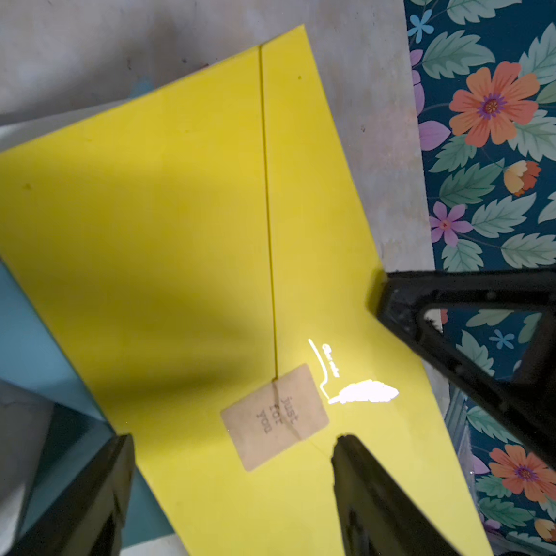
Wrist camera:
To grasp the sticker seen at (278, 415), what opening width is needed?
approximately 4 centimetres
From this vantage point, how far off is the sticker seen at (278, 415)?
approximately 12 centimetres
